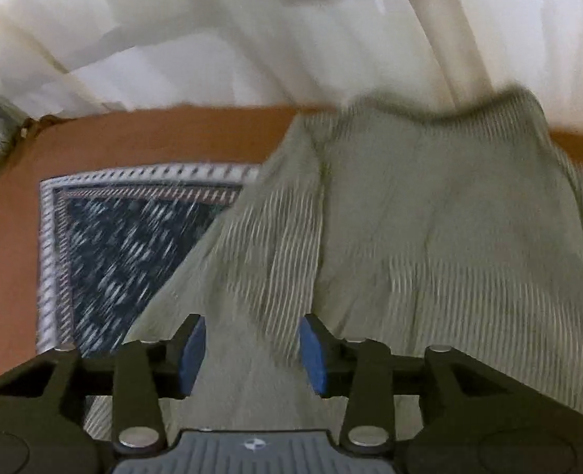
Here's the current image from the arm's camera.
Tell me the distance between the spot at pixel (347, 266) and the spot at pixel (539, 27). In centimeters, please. 22.0 centimeters
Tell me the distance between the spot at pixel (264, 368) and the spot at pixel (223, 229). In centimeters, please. 11.8 centimeters
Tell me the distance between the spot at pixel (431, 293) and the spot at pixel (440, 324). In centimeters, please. 2.0 centimeters
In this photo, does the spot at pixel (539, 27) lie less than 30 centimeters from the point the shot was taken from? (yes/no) yes
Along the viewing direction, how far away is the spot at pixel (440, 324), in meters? 0.205 meters
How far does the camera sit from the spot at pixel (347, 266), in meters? 0.258 meters
